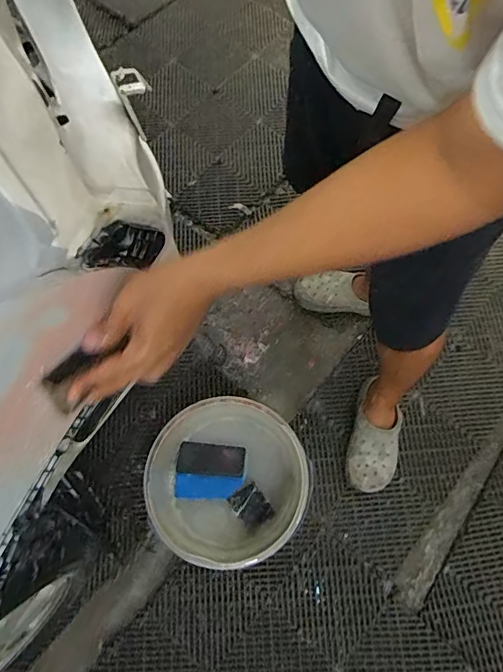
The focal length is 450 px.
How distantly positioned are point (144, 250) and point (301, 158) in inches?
16.76

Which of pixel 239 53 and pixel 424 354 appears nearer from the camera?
pixel 424 354

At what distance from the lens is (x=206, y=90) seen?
154.6 cm

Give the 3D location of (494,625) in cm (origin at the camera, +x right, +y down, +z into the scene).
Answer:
(54.9, 65.2, 102.2)

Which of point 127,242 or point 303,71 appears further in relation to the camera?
point 303,71

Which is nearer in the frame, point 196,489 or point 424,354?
point 424,354

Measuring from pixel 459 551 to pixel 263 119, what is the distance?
1.364 m

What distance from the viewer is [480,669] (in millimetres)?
991

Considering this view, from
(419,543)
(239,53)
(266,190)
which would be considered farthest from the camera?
(239,53)

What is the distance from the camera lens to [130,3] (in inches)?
66.76

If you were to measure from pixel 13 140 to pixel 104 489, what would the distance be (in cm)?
94.3

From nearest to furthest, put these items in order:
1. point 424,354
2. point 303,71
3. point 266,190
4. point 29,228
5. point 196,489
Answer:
point 29,228 < point 303,71 < point 424,354 < point 196,489 < point 266,190

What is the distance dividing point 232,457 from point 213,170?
0.913m

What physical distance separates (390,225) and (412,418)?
0.952 metres

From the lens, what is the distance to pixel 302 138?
77.0cm

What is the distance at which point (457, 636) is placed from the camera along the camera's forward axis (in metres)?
1.014

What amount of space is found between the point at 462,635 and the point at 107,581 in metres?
0.814

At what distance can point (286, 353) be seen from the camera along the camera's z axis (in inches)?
49.25

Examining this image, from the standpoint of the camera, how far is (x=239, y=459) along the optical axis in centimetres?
100.4

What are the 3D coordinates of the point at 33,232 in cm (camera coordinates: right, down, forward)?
(-17.8, -8.5, 37.1)

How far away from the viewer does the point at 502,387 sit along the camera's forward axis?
121.8 cm

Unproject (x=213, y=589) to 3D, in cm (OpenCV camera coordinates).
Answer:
(-8.9, 59.0, 105.5)

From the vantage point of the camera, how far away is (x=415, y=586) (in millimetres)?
1050
